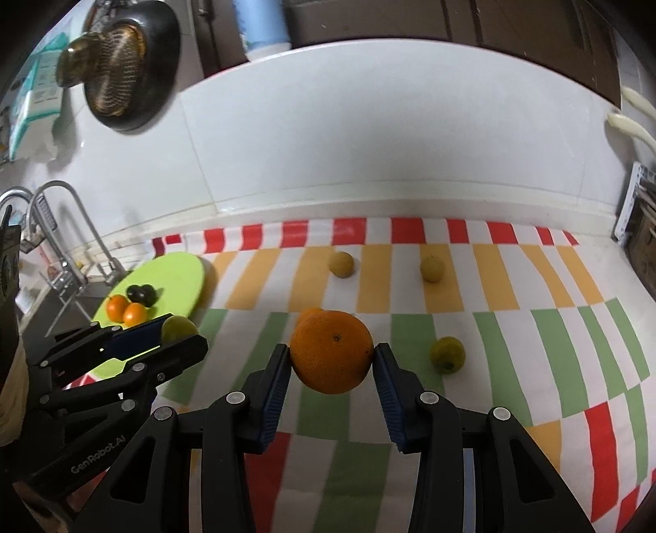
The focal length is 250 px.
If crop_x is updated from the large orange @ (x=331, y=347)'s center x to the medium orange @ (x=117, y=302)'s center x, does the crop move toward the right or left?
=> Left
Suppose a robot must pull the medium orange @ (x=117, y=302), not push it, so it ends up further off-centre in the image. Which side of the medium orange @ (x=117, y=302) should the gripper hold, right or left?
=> Left
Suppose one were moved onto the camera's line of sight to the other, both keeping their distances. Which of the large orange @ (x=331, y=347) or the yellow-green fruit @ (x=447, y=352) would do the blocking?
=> The large orange
